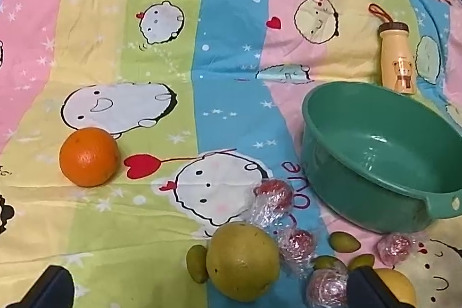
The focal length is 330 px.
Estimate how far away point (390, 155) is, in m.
0.39
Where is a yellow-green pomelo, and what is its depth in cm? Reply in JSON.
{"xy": [242, 261], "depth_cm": 22.0}
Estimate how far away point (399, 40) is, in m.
0.50
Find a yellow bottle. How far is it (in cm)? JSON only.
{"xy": [397, 57], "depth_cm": 50.6}
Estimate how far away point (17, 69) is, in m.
0.48
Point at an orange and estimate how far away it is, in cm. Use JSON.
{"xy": [88, 157], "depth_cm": 30.6}
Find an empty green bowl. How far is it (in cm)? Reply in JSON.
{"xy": [386, 161], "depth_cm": 38.4}
